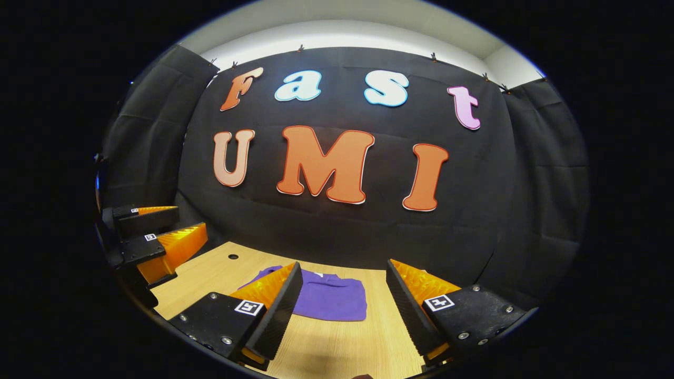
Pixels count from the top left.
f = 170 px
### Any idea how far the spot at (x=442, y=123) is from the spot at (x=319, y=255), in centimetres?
They're about 87.0 centimetres apart.

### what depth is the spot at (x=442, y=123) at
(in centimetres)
It's roughly 55.0 centimetres from the lens.

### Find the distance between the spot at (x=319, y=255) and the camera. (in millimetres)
Estimated at 753 millimetres.

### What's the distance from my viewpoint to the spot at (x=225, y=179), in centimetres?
Looks like 68.2 centimetres.

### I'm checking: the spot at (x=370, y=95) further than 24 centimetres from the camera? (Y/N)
Y

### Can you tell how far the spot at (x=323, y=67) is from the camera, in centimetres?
The camera is 56.4 centimetres from the spot at (x=323, y=67).

